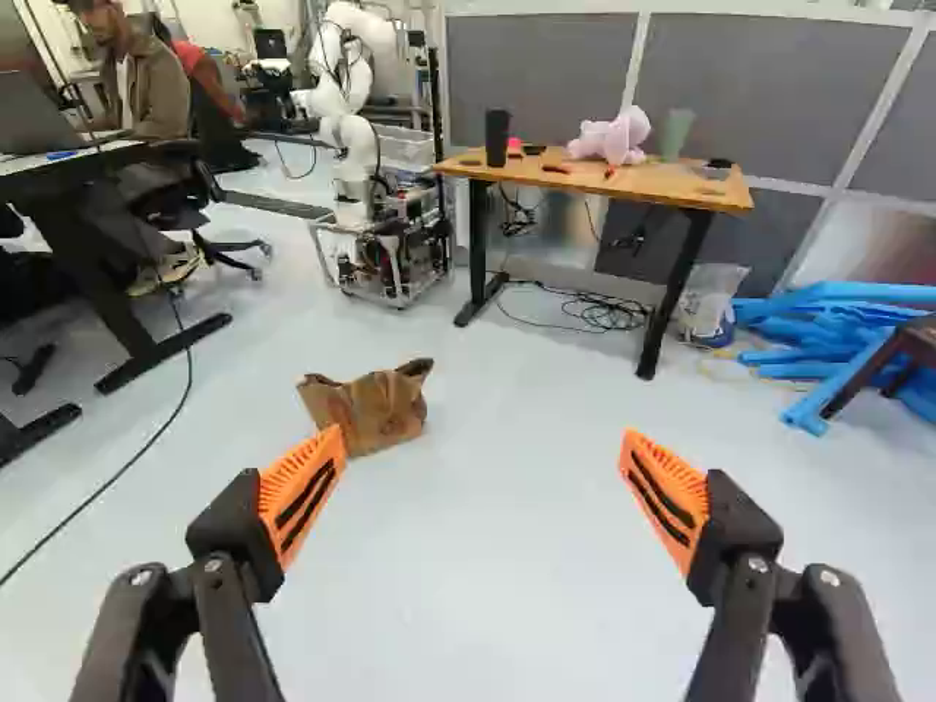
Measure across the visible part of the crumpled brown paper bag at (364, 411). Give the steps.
True size ≈ 34.7 cm
Opposite edges: (312, 419), (425, 402)
Apparent size = sqrt((425 - 312)^2 + (419 - 402)^2) = 114 px
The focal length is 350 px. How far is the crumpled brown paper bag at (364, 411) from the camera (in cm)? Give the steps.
Distance from the camera = focal length * true size / apparent size = 350 * 34.7 / 114 = 106.5 cm
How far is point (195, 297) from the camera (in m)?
1.927
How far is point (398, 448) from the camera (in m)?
1.184
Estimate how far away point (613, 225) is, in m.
1.744
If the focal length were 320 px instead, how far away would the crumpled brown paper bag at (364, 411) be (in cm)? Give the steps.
Distance from the camera = focal length * true size / apparent size = 320 * 34.7 / 114 = 97.4 cm
